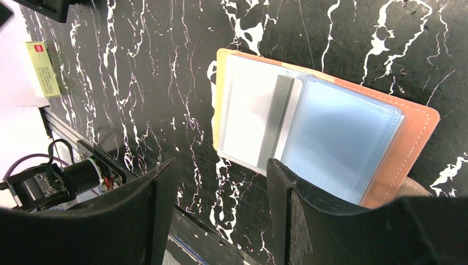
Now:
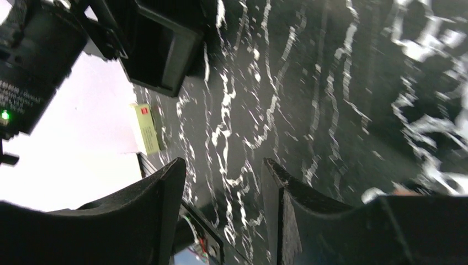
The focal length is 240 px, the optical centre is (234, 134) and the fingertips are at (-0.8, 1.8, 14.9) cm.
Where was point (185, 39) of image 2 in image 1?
out of view
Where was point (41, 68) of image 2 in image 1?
out of view
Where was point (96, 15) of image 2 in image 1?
out of view
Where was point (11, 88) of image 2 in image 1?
out of view
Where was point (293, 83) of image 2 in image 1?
out of view
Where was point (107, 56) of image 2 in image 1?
out of view
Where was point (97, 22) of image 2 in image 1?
out of view
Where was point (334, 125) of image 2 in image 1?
[183, 12]
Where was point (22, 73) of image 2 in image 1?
out of view
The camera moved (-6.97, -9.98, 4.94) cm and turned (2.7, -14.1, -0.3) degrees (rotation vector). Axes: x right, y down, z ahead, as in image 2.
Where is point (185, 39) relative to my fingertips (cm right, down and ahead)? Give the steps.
Same point in image 1: out of view, so can't triangulate
Depth ≈ 26.6 cm
Right of the camera ≈ -5.5 cm
Down from the camera ≈ -10.7 cm
From the fingertips = (right, down, depth) - fingertips = (-5.5, -10.7, 26.6) - (-0.8, 1.8, 14.9) = (-4.7, -12.5, 11.7) cm
Between the fingers? no
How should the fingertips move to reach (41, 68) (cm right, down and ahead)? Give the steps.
Same point in image 1: out of view, so can't triangulate
Depth ≈ 20.1 cm
Right of the camera ≈ -16.4 cm
Down from the camera ≈ -5.6 cm
From the fingertips = (right, down, depth) - fingertips = (-16.4, -5.6, 20.1) - (-0.8, 1.8, 14.9) = (-15.6, -7.4, 5.2) cm
Between the fingers? no
